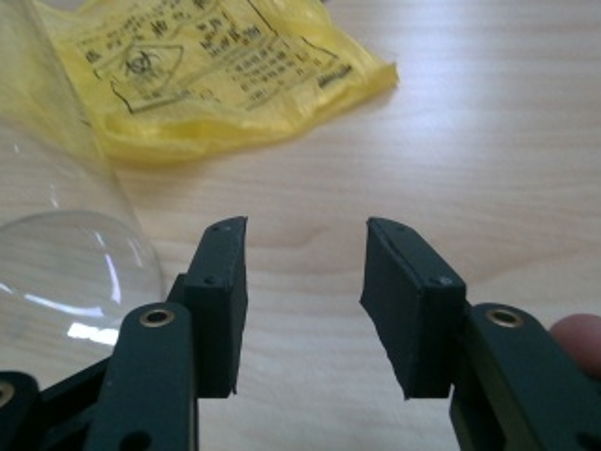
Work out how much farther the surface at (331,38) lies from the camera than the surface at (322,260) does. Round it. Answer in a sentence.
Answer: The front-to-back separation from the surface at (322,260) back to the surface at (331,38) is 0.09 meters.
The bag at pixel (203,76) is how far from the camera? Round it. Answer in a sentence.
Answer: The bag at pixel (203,76) lies at roughly 0.28 meters from the camera.
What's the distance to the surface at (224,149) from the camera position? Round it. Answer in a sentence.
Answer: By my estimate, the surface at (224,149) is 0.24 meters from the camera.
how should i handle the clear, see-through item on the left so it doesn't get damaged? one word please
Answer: gently
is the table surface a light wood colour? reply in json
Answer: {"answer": "yes"}
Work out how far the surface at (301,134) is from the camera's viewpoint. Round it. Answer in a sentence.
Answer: The z-distance from the camera to the surface at (301,134) is 0.24 meters.
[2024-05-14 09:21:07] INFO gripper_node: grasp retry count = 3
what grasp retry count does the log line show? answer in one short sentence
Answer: the log shows a grasp retry count of 3.
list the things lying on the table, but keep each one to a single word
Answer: bag, container
